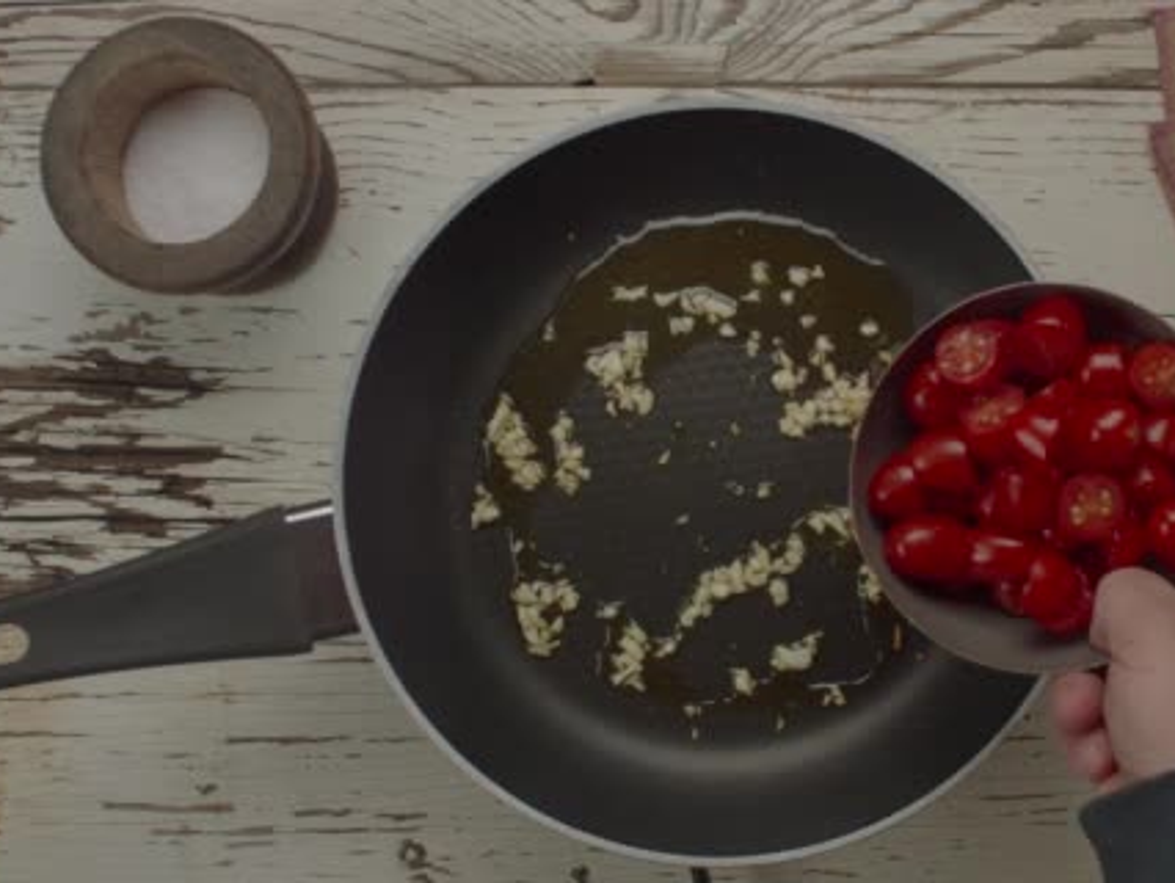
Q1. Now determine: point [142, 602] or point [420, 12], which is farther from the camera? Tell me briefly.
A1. Point [420, 12], I'd say.

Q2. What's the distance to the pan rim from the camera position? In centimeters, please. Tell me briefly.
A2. 72.3 cm from the camera.

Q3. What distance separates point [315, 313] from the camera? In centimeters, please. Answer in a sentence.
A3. The depth is 79.8 cm.

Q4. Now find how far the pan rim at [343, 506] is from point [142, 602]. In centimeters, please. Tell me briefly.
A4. Approximately 8.1 cm.

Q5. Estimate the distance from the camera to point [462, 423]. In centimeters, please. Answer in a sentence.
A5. It's about 80.1 cm away.

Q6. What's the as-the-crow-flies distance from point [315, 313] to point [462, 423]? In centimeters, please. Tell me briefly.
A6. Around 7.5 cm, point to point.

